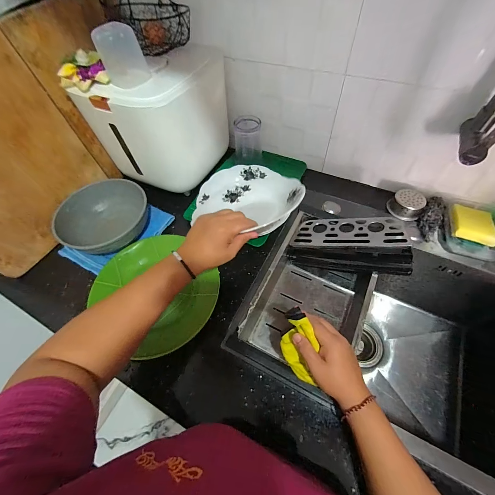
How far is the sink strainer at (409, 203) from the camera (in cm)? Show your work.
Opposite edges: (386, 204), (426, 204)
True span ~ 9.2 cm
Apparent span = 426 - 386 = 40 px
Focal length ~ 240 px
Distance = focal length * true span / apparent span = 240 * 9.2 / 40 = 55.2 cm
